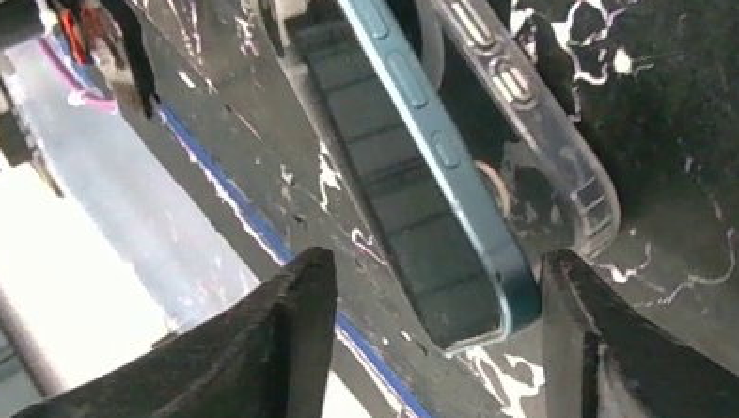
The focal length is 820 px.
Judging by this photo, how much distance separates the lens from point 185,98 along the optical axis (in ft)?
1.232

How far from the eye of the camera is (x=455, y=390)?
28.5 centimetres

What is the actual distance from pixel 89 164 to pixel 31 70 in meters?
0.087

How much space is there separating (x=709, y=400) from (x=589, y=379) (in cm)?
1.6

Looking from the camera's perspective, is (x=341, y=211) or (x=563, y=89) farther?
(x=341, y=211)

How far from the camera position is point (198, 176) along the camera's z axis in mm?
408

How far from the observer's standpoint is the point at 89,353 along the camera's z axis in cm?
232.1

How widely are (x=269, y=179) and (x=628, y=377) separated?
10.13 inches

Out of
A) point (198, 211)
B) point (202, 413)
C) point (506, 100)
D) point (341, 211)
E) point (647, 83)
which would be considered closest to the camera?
point (202, 413)

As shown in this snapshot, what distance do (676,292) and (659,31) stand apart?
0.055m

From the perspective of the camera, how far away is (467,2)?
0.513ft

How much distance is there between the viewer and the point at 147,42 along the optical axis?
383 mm

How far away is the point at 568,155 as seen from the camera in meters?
0.155

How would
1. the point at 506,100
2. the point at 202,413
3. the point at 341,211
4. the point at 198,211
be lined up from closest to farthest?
1. the point at 202,413
2. the point at 506,100
3. the point at 341,211
4. the point at 198,211

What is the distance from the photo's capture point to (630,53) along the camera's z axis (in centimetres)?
13.0

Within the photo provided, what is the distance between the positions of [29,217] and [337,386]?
2.355 meters

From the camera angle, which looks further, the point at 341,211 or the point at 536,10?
the point at 341,211

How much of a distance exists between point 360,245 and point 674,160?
0.159 metres

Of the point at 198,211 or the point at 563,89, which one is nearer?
the point at 563,89

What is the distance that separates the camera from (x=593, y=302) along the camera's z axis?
109 millimetres

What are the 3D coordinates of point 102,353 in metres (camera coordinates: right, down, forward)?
(-0.704, 0.382, 2.312)

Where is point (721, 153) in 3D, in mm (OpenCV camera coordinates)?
(57, -9, 125)

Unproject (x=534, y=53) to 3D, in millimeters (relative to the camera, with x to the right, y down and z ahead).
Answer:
(31, -29, 150)
